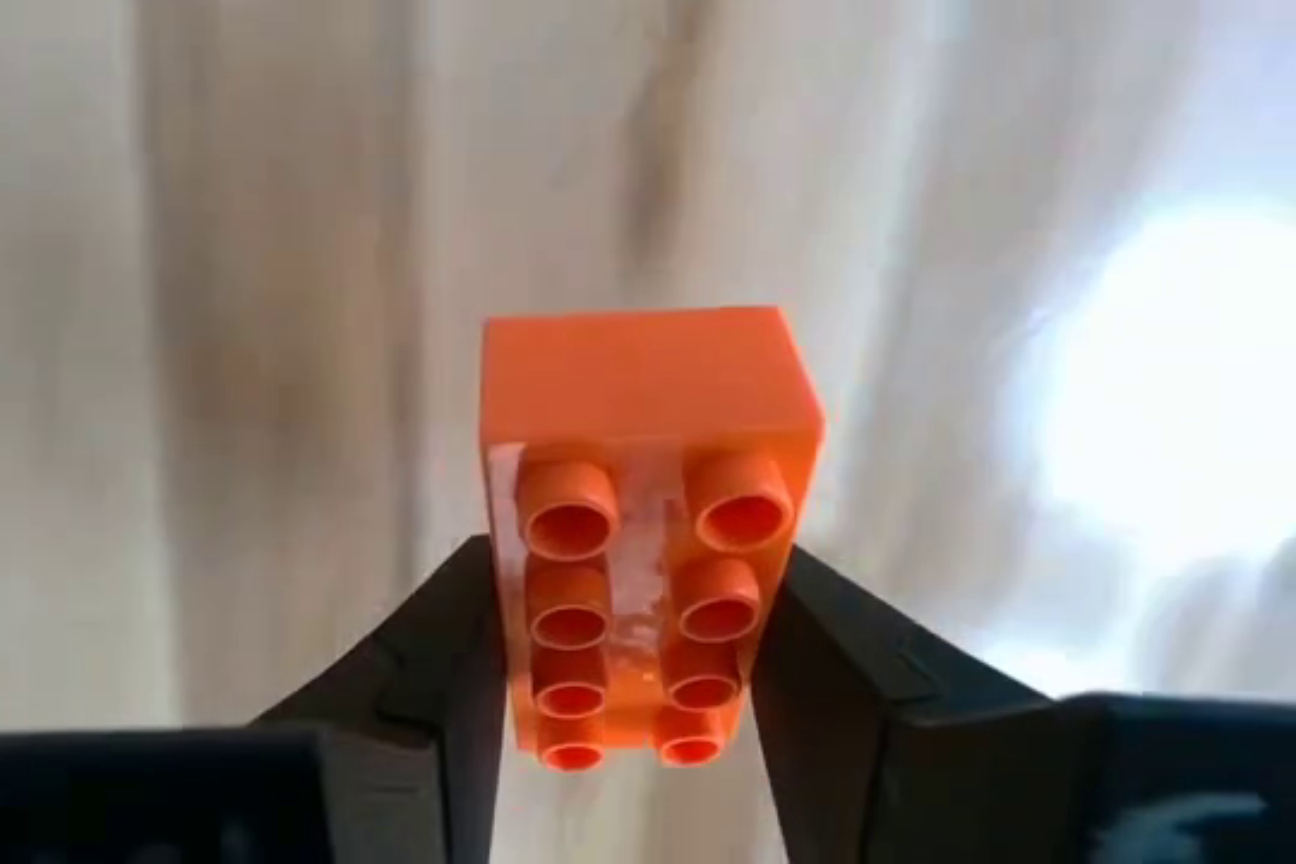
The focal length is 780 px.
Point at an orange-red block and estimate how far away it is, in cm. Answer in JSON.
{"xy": [649, 406], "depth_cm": 7.0}
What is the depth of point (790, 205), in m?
0.14
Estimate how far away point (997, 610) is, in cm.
18.7
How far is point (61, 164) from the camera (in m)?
0.11
